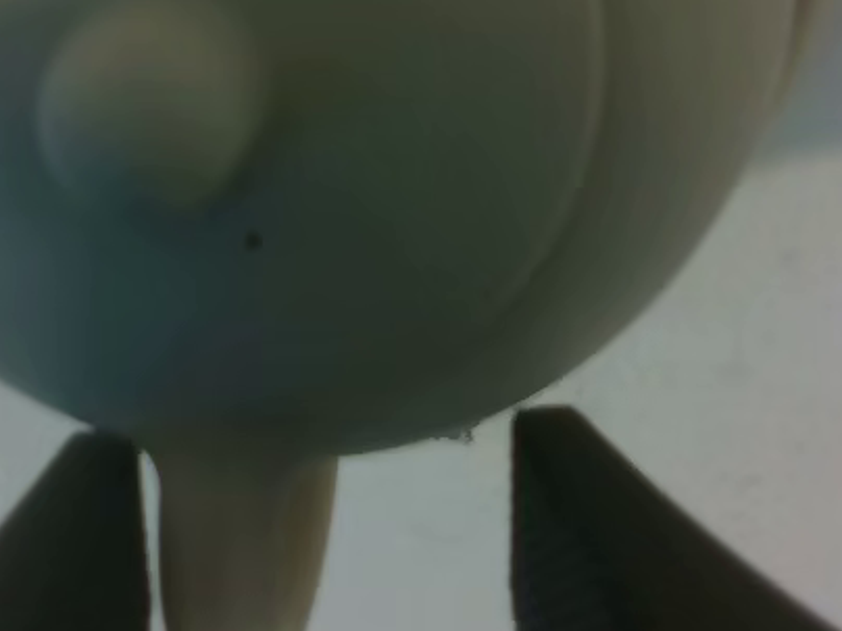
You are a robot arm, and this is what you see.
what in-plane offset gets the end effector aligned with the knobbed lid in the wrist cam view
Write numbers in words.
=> One centimetre to the left, four centimetres up.
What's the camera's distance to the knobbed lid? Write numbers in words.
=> Nine centimetres.
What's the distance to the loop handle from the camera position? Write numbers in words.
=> Eleven centimetres.
